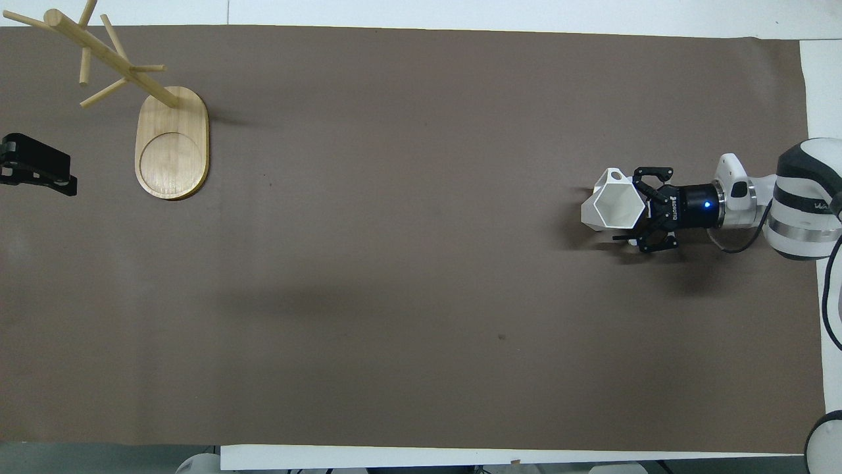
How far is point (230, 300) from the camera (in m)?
0.839
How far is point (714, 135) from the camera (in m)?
0.876
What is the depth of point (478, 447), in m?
0.820
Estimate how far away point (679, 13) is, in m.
0.891
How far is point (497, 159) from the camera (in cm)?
86.6
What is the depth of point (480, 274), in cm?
84.4
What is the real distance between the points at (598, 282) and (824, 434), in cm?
43.7
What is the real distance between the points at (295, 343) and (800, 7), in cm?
118.9
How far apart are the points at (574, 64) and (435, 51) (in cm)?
27.5
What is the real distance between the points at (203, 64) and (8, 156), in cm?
55.8
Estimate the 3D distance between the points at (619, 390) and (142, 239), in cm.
93.7
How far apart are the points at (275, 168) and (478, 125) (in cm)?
40.2
